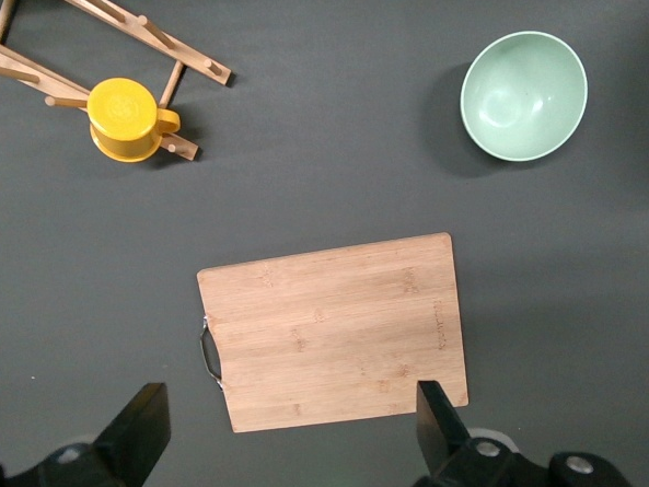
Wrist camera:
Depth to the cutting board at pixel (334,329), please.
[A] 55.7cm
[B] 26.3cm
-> [A]
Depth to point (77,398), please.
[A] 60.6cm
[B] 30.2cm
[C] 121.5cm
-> [A]
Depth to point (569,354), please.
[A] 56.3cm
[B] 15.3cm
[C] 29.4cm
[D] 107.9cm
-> [A]
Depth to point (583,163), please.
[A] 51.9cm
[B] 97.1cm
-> [A]
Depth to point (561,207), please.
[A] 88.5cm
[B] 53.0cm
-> [B]
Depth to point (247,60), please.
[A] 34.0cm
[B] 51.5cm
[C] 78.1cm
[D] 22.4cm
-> [B]
